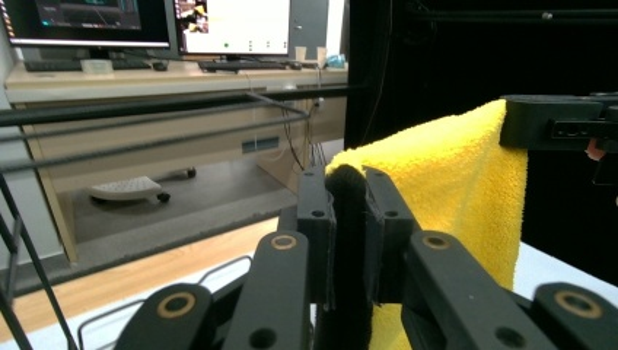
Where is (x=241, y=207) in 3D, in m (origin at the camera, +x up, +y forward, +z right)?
(-0.182, 1.772, -0.381)

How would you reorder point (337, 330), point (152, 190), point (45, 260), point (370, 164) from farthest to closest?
point (152, 190) > point (45, 260) > point (370, 164) > point (337, 330)

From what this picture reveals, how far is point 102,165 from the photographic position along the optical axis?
126.8 centimetres

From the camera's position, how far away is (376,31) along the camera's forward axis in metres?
1.400

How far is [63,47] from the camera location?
53.11 inches

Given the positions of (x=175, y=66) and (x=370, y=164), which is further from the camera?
(x=175, y=66)

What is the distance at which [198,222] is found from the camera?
1626 mm

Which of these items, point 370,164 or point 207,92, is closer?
point 370,164

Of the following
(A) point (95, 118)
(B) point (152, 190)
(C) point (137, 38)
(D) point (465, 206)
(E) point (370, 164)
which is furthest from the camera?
(B) point (152, 190)

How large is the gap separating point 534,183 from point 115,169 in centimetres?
163.6

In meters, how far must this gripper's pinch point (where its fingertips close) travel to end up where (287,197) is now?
1.796

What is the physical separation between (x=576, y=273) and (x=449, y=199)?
519 millimetres

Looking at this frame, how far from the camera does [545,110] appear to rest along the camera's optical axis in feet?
0.492

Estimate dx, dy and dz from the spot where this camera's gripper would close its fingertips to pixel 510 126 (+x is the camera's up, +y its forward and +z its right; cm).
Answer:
(3.2, 4.3, 9.1)

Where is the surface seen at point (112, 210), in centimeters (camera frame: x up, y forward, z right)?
(-18.9, 167.4, -104.6)

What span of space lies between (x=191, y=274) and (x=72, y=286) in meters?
0.164

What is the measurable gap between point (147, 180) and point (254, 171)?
69.1 centimetres

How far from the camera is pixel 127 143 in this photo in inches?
50.85

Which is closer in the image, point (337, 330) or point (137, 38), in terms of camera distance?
point (337, 330)

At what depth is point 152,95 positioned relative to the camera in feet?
4.057

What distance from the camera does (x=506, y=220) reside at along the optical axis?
167 millimetres

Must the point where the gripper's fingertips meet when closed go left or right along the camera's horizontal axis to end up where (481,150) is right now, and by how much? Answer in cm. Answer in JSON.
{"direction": "right", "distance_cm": 7.3}

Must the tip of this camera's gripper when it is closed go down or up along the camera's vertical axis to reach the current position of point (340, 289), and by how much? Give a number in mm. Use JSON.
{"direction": "down", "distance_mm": 25}

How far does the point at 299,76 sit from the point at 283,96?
0.384 meters

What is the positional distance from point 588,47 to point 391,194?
4.213ft

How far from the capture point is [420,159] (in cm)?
11.7

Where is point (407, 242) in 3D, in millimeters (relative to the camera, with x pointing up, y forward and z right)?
(-16, 74, 23)
